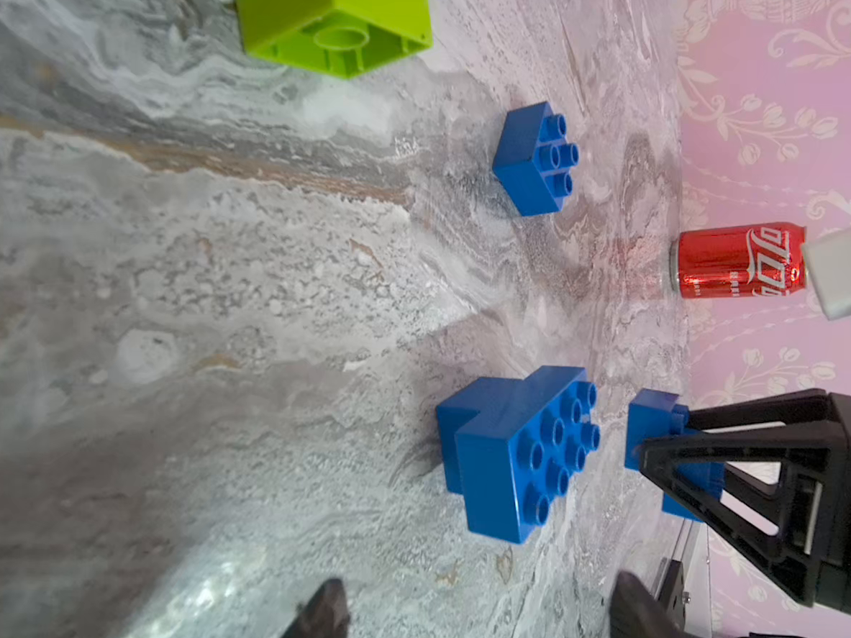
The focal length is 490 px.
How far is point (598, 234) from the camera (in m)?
0.317
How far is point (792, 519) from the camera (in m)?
0.195
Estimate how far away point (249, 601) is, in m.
0.112
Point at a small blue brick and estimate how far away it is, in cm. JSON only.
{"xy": [518, 431], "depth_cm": 14.5}
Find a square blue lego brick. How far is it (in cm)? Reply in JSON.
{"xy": [537, 155], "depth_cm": 19.7}
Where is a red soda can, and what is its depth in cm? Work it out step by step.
Location: (743, 260)
Opposite edges: (736, 227), (739, 296)
Span in the image = √((739 - 736)² + (296 - 227)²) = 69 px
Real span ≈ 6.2 cm
Distance = focal length · real span / span in the image = 490 · 6.2 / 69 = 44.0 cm
